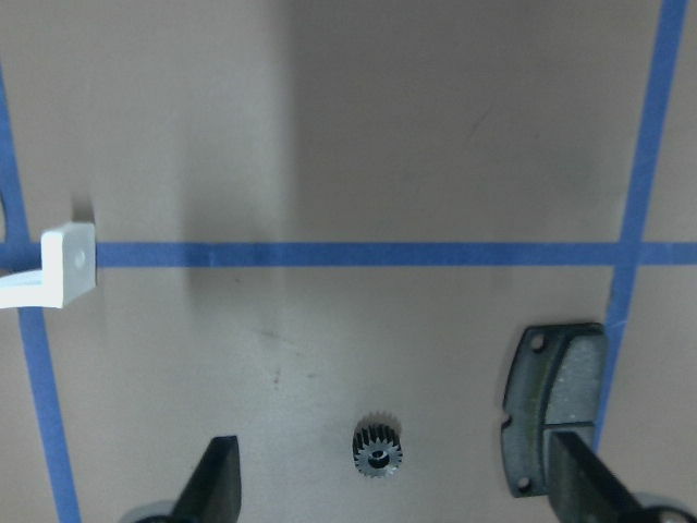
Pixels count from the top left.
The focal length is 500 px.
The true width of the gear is 2.1 cm.
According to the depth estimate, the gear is 21.9 cm from the camera.
